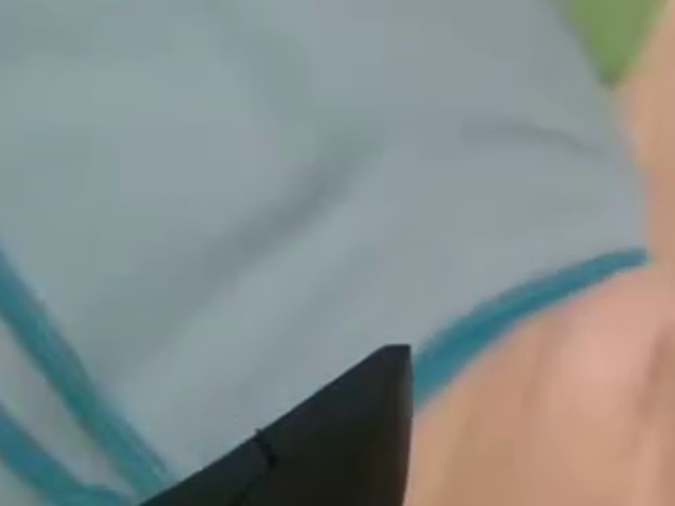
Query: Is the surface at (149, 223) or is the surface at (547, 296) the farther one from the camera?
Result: surface at (547, 296)
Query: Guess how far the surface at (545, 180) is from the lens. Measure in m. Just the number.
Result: 0.256
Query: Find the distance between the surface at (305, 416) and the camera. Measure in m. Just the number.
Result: 0.082
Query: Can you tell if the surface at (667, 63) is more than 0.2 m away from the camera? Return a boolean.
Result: true
